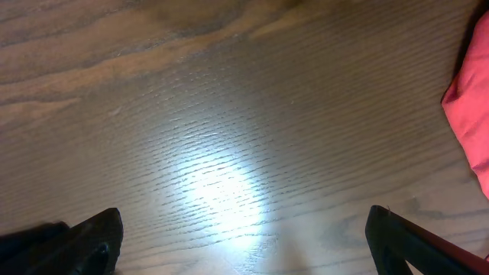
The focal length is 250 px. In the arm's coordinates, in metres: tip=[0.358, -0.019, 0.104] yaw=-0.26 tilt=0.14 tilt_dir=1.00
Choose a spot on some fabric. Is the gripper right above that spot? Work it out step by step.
Fabric: at (466, 99)
Where the gripper would land: (237, 137)
Offset right in the image ≈ 0.180 m
Offset up in the image ≈ 0.034 m
Image right, in the arm's axes = (cos(yaw), sin(yaw)) = (cos(-0.26), sin(-0.26)) = (0.966, -0.257)
Image up, in the arm's axes = (-sin(yaw), cos(yaw)) = (0.257, 0.966)
Move = offset right × image right + offset up × image up = 0.180 × (0.966, -0.257) + 0.034 × (0.257, 0.966) = (0.183, -0.013) m
New position = tip + move = (0.358, -0.019) + (0.183, -0.013) = (0.541, -0.032) m
Distance to move = √(0.183² + (-0.013)²) = 0.183 m
Lined up (within 0.02 m)? 0.183 ≥ 0.02, so no
